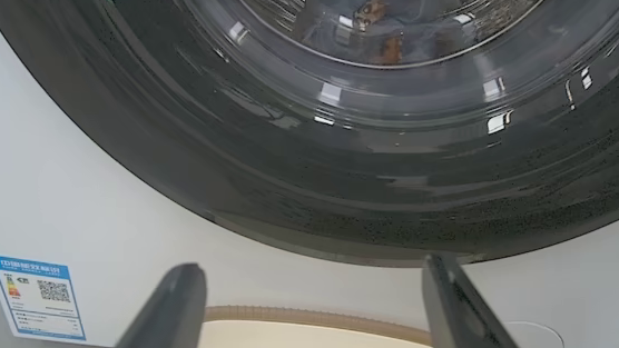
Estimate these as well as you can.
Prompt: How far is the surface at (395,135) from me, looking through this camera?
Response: 34.9 centimetres

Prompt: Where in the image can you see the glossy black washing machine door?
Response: (62,68)

